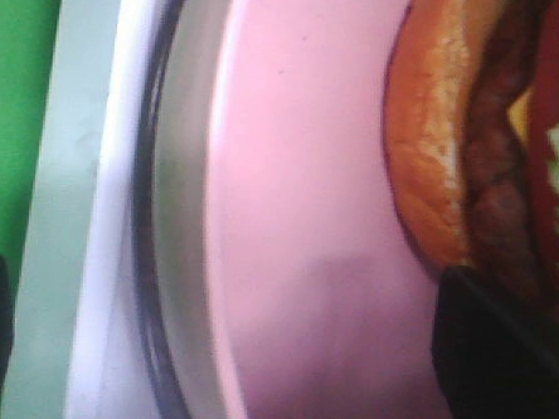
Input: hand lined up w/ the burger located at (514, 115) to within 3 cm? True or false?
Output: False
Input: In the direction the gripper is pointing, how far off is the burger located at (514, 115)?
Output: 3.8 cm
